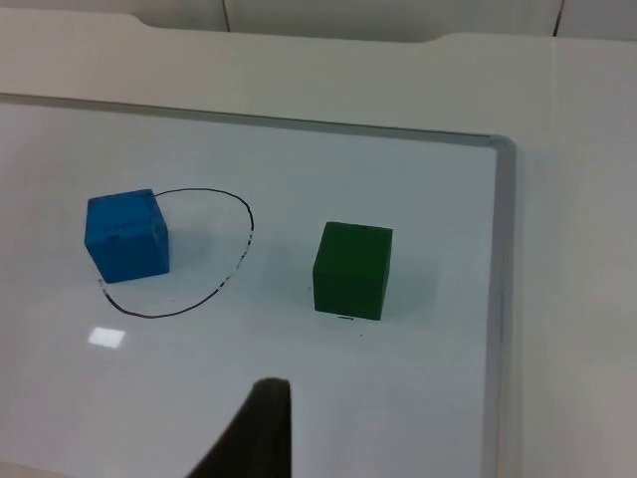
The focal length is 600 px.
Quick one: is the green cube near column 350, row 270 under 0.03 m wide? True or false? False.
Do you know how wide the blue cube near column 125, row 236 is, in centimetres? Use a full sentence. Edge to edge, the blue cube near column 125, row 236 spans 6.4 cm.
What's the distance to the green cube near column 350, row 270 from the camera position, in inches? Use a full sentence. The depth of the green cube near column 350, row 270 is 16.1 in.
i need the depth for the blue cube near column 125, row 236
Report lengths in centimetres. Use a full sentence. The blue cube near column 125, row 236 has a depth from the camera of 44.3 cm.
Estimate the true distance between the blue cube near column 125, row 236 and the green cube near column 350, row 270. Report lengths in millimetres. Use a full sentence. The direct distance between the blue cube near column 125, row 236 and the green cube near column 350, row 270 works out to 167 mm.
